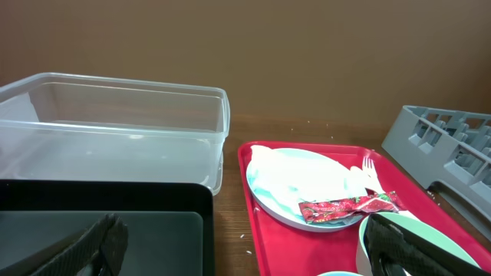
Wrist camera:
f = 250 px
Query: Horizontal direction for moving the black tray near x=107, y=222 to the wrapper near x=349, y=206? (left/right)
Result: right
Query: would the black tray near x=107, y=222 travel farther from the camera or closer to it on its way to the wrapper near x=349, y=206?
Result: farther
